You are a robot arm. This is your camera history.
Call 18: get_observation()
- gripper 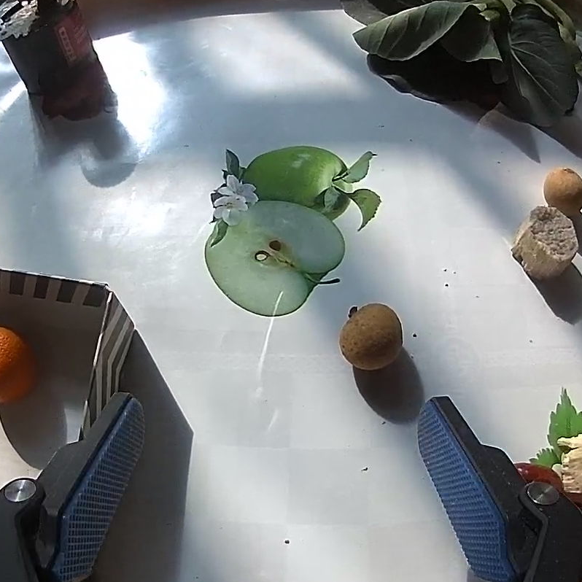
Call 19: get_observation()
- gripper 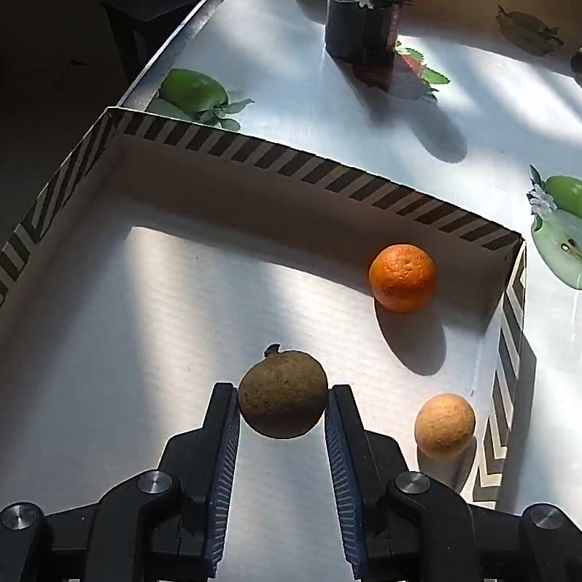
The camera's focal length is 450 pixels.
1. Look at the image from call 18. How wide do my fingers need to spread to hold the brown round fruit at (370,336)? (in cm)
Just about 2.4 cm.
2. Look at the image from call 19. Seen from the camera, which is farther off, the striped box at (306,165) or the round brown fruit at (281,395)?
Looks like the striped box.
